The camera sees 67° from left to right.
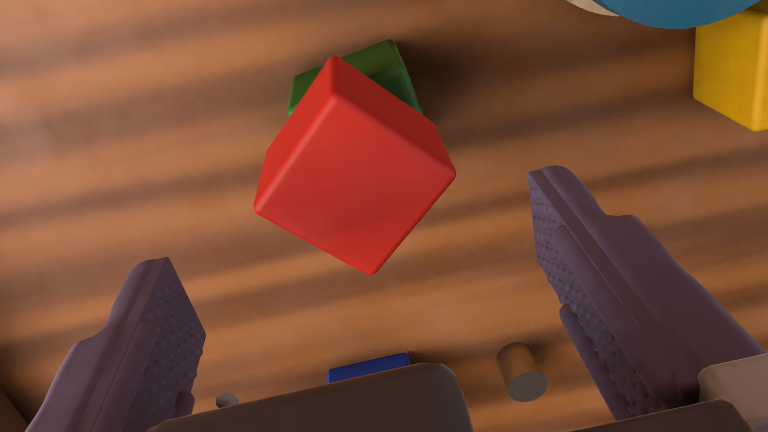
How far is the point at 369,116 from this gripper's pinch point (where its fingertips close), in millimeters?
47

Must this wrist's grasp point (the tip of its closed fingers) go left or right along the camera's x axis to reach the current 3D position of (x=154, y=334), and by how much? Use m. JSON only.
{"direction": "left", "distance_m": 0.044}

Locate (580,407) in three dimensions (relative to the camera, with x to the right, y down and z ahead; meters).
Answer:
(0.133, 0.129, 0.394)

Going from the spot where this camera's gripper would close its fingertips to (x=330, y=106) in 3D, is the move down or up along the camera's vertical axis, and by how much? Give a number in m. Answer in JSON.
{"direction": "up", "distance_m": 0.044}

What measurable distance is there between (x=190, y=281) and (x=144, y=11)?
14.1 cm

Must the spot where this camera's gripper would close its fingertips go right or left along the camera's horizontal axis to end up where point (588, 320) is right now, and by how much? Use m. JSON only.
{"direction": "right", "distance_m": 0.050}

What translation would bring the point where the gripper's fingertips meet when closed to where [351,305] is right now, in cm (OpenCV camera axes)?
(-1.2, 4.1, 17.9)

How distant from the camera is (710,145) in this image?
30.6 centimetres

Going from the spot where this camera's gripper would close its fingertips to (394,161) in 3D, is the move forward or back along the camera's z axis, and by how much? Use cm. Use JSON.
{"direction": "forward", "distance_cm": 2.8}

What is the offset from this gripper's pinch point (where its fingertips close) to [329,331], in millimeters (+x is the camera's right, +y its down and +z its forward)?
(-25, 57, 186)

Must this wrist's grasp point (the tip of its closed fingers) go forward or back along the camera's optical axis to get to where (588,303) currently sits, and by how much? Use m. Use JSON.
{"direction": "back", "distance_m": 0.037}

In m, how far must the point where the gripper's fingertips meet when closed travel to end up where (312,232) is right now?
0.042

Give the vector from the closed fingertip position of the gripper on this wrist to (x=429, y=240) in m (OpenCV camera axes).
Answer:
(0.032, 0.002, 0.162)

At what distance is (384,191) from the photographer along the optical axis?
0.191 m

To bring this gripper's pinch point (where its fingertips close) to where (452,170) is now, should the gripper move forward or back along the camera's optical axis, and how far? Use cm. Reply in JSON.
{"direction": "forward", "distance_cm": 3.3}

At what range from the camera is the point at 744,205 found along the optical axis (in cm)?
32.6

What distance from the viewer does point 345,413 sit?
0.052m

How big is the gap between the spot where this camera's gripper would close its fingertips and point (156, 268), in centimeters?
5.2

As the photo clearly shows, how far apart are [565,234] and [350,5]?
17.4 cm

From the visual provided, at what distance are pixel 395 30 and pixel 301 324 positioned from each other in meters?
0.174
